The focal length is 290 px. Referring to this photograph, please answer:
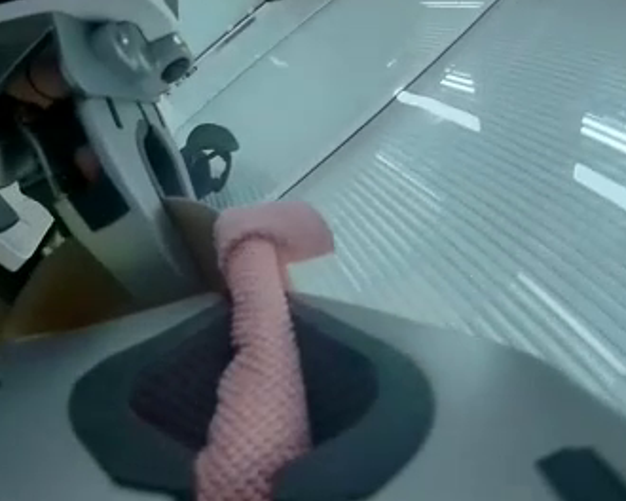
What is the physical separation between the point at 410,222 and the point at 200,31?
3110 millimetres

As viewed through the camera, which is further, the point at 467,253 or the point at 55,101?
the point at 467,253

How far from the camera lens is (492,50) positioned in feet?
1.81

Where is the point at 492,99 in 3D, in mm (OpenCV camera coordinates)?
(392, -282, 512)

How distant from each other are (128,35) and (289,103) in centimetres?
89.9

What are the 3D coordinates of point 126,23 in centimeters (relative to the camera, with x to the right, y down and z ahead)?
(-7.7, -9.0, 7.6)

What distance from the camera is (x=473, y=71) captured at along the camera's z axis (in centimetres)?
56.1

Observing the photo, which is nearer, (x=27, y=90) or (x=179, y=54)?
(x=27, y=90)

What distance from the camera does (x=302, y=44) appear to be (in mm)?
1090

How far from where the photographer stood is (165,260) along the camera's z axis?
0.12 metres

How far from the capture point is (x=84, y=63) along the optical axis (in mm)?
71

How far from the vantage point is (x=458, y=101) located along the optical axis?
55.3cm

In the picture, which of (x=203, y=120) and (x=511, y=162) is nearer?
(x=511, y=162)

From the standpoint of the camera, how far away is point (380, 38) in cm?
79.4

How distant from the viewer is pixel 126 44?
8.1 centimetres

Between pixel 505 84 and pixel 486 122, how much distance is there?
0.12m

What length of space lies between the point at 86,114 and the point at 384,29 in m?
1.09

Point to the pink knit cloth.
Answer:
(255,401)
